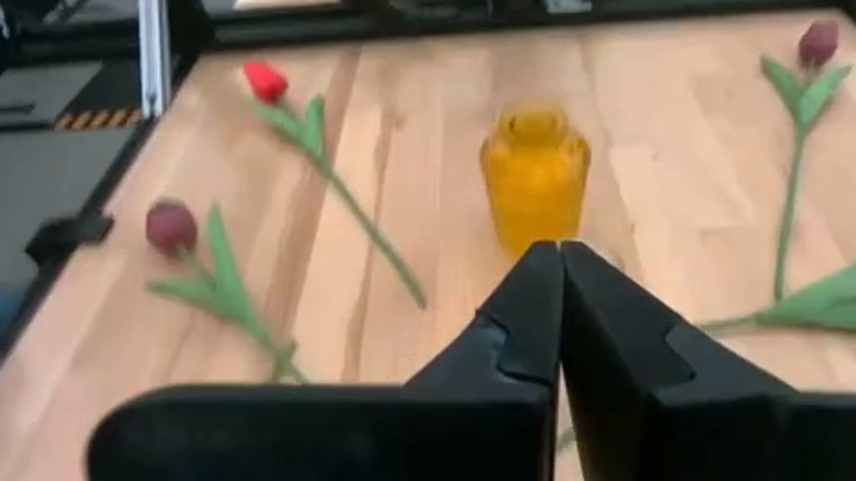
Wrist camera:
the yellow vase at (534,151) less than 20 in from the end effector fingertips Yes
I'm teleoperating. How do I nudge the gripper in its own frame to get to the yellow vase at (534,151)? 0.2 in to the right; 2.7 in down; 9.8 in forward
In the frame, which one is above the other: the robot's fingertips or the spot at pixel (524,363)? The robot's fingertips
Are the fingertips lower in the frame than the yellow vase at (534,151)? Yes
